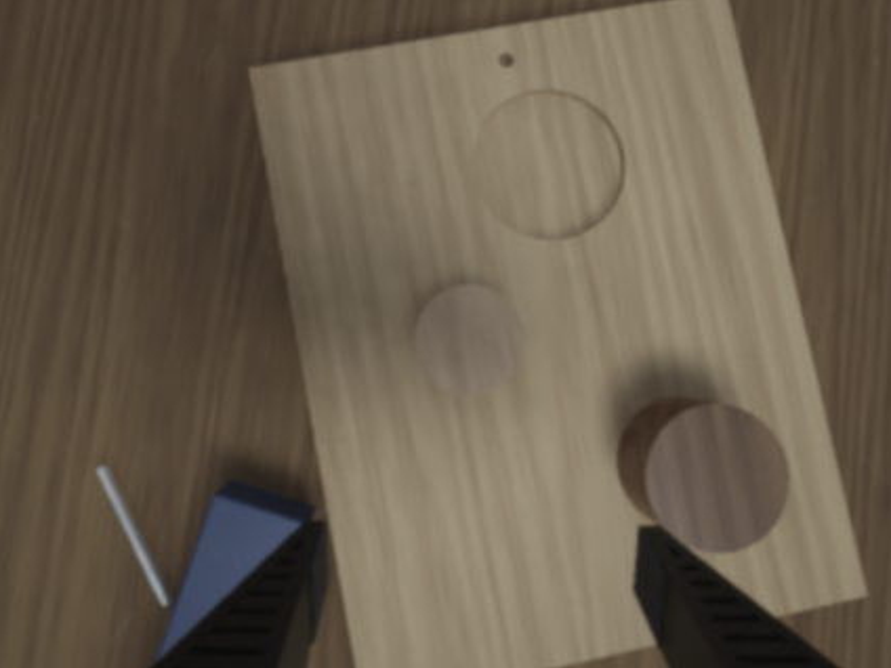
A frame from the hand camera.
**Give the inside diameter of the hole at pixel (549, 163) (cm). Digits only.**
5.1

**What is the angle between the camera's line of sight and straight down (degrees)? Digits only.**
4

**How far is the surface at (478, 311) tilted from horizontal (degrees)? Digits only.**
0

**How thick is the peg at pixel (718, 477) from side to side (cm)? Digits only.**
4.1

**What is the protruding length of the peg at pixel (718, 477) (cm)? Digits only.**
2.6

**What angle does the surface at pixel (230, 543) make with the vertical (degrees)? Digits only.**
90

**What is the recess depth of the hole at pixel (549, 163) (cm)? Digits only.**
0.4

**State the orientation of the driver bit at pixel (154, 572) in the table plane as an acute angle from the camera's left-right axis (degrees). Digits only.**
63

